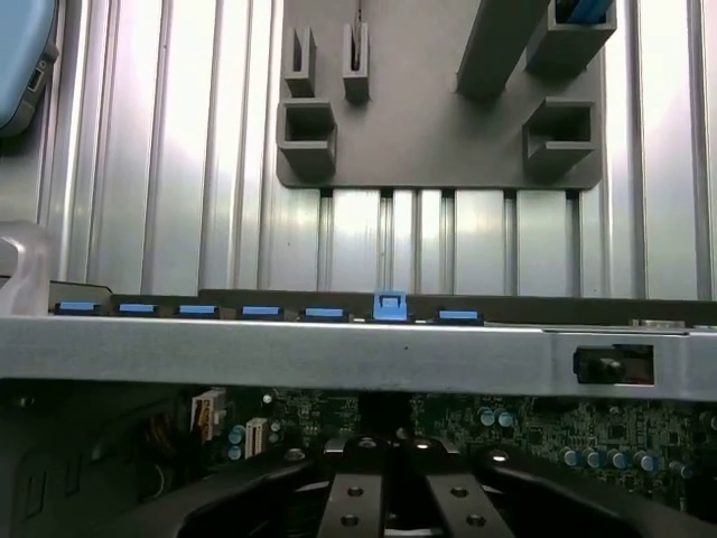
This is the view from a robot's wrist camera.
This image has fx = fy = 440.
Question: What's the 3D distance the spot at pixel (475, 170) to the spot at pixel (186, 152)?
Options: 198 millimetres | 102 millimetres | 386 millimetres
Answer: 198 millimetres

Question: If I drew a straight line from the spot at pixel (419, 17) to the spot at pixel (299, 65), how long would it be?
Options: 237 millimetres | 91 millimetres | 147 millimetres | 56 millimetres
Answer: 91 millimetres

Question: Find the depth of the spot at pixel (186, 152).
Options: 1434 millimetres | 664 millimetres | 142 millimetres | 307 millimetres
Answer: 307 millimetres

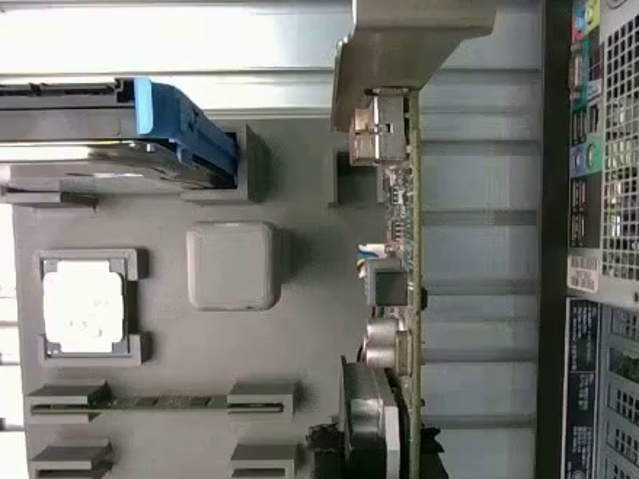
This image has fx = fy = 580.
Question: What's the 3D distance the spot at pixel (565, 188) to the spot at pixel (294, 111)?
Options: 156 millimetres | 58 millimetres | 35 millimetres | 95 millimetres
Answer: 156 millimetres

Question: If I drew a straight line from the spot at pixel (143, 8) to the spot at pixel (582, 192), how long would it be?
Options: 747 millimetres | 442 millimetres | 261 millimetres
Answer: 261 millimetres

Question: Find the depth of the spot at pixel (147, 198).
Options: 330 millimetres | 86 millimetres | 169 millimetres
Answer: 330 millimetres

